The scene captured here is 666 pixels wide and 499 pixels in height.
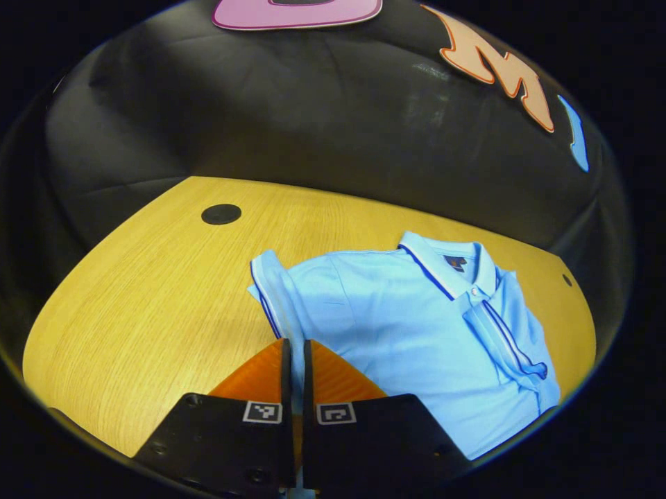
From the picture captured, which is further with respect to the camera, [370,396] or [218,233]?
[218,233]

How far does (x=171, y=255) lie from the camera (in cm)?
17.2

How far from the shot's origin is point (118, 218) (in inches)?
13.07

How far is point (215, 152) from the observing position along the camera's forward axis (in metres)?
0.296

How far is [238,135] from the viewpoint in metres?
0.281

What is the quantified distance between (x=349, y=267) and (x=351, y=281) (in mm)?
18

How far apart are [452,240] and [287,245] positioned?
26.2cm

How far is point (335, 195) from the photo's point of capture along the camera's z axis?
34.9cm

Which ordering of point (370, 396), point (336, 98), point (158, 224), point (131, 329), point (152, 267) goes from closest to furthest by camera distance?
point (370, 396) → point (131, 329) → point (152, 267) → point (158, 224) → point (336, 98)

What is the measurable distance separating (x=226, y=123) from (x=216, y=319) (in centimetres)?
32.0

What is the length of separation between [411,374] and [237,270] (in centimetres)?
17.4

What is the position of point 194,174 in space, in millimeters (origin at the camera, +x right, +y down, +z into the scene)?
(-241, -157, 319)

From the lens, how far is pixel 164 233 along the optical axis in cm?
19.2

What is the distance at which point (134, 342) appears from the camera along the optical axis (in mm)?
95

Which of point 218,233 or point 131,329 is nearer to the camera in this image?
point 131,329

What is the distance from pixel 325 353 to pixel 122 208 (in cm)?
53.2

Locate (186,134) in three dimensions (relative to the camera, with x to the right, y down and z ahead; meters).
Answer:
(-0.232, -0.225, 0.262)

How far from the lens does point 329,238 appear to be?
9.65 inches

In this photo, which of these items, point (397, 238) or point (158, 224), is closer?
point (158, 224)

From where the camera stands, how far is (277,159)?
0.315 meters

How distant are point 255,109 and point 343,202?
21.3 cm

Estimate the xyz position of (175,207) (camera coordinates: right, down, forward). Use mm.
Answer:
(-207, -66, 236)

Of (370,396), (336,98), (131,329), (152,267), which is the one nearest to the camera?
(370,396)
